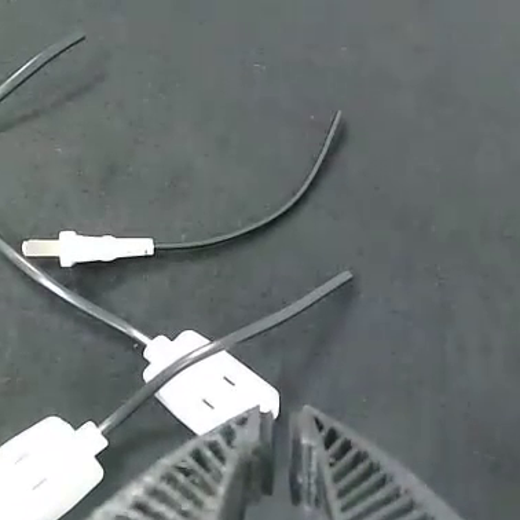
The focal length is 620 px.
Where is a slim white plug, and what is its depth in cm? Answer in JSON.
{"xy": [91, 248], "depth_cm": 26.2}
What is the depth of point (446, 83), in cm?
32.1
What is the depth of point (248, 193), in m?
0.29
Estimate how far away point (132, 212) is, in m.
0.28
